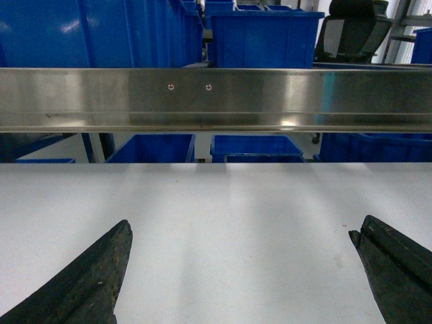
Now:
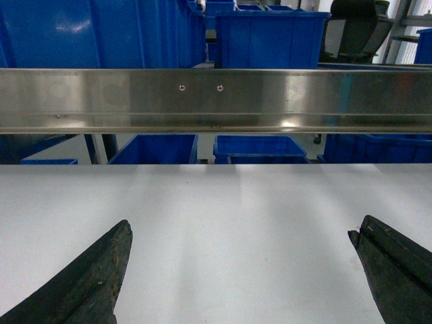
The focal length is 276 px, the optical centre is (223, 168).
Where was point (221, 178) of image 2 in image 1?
[211, 177]
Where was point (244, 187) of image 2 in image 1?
[234, 186]
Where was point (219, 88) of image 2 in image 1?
[207, 87]
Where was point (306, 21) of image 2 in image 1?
[301, 21]
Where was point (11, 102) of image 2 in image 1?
[2, 101]
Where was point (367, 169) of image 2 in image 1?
[357, 168]
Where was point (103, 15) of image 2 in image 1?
[92, 15]
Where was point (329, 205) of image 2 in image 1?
[317, 204]
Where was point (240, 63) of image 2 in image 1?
[235, 63]
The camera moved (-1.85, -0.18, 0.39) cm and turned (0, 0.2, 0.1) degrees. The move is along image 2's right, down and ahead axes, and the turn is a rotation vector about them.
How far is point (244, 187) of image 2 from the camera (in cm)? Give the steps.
Match in image 1: (234, 186)
Lens distortion: small
Corrected for the turn = (234, 186) rotated by (0, -0.2, -0.1) degrees = (233, 186)
Shift in x = 233 - 244 = -11 px
Pixels from centre = 233 - 223 = 10 px
Depth = (focal length * move right - pixels from centre * move ahead) / shift = (276 * (-1.85) - 10 * 0.39) / (-11) = (-510.6 - 3.9) / (-11) = -514.5 / (-11) = 46.8 cm
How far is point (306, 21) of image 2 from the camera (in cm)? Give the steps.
Match in image 1: (301, 21)
Lens distortion: small
Corrected for the turn = (301, 21) rotated by (0, -0.2, -0.1) degrees = (300, 21)
Shift in x = 300 - 306 = -6 px, too small to triangulate
Depth ≈ 82.8 cm
